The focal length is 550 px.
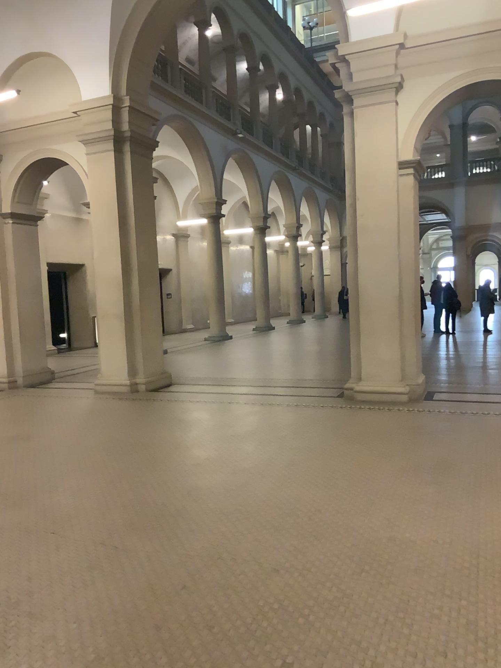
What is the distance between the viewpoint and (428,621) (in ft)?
8.43

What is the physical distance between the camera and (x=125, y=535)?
360cm

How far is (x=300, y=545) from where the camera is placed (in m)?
3.35

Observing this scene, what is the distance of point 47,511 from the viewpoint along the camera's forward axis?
404cm

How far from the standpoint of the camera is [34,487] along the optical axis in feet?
14.8

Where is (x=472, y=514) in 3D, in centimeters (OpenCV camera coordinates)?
(148, 125, 369)

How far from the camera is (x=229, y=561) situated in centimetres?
319

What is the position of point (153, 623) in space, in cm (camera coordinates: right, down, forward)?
(-45, 141, 262)

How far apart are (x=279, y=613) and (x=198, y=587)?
1.60 feet

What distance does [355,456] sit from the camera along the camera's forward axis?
4984 mm

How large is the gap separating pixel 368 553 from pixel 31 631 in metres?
1.83

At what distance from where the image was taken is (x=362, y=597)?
9.10 feet

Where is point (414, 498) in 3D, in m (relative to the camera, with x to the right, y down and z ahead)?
(1.20, 1.24, 4.00)

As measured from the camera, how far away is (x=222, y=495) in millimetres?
4199
